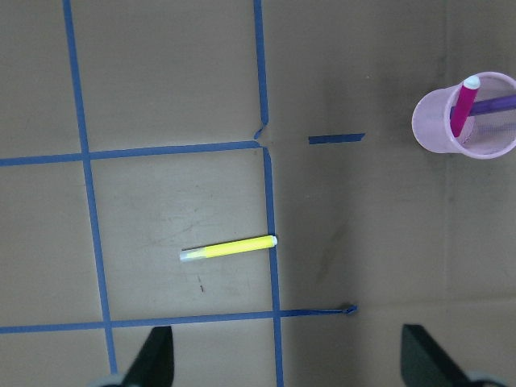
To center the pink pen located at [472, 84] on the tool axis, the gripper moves 20 centimetres to the right and 15 centimetres up.
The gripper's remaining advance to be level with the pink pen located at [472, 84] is 23 centimetres.
